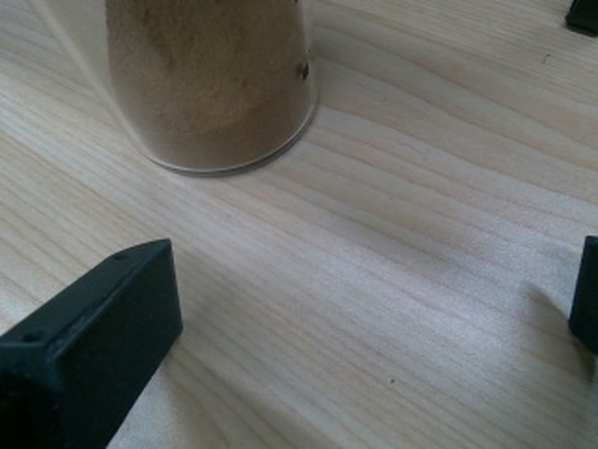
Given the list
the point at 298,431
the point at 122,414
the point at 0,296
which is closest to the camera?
the point at 122,414

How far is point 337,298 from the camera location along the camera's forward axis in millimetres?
100

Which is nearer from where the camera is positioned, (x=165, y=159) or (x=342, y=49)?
(x=165, y=159)

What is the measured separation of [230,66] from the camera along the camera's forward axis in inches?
3.48

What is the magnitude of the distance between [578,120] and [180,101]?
11.4 centimetres

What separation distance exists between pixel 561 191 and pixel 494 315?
0.043 meters

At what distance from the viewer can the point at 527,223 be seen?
10.3cm

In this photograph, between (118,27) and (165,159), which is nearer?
(118,27)

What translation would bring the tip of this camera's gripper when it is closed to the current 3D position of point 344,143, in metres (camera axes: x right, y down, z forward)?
(-0.005, -0.031, 0.010)

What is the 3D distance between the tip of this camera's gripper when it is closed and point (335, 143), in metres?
0.034

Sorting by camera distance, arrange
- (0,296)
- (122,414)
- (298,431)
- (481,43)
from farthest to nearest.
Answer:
(481,43) > (0,296) > (298,431) > (122,414)

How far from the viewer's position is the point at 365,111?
12.6 centimetres

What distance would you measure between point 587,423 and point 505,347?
22mm

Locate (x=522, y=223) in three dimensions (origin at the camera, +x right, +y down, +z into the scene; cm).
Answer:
(6.0, 0.0, 10.4)

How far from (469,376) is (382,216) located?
4.5cm

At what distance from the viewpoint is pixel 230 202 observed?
11.5 centimetres

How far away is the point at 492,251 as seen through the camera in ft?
0.332

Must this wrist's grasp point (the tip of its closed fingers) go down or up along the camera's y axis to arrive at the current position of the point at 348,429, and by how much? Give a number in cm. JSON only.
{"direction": "down", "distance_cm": 3.8}

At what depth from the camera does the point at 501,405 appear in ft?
0.279

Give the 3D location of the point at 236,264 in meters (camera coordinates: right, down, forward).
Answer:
(-0.016, 0.010, 0.107)

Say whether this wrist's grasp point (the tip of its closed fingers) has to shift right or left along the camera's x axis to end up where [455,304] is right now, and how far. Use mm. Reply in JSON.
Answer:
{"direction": "right", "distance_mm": 19}

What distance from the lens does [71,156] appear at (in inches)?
5.05

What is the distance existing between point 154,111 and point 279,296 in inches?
2.07

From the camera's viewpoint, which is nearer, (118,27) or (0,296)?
(118,27)

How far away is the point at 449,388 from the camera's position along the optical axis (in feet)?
0.288

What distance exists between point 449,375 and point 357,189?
0.174 ft

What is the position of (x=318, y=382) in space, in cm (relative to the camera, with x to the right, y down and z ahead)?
(0.5, 3.6, 9.2)
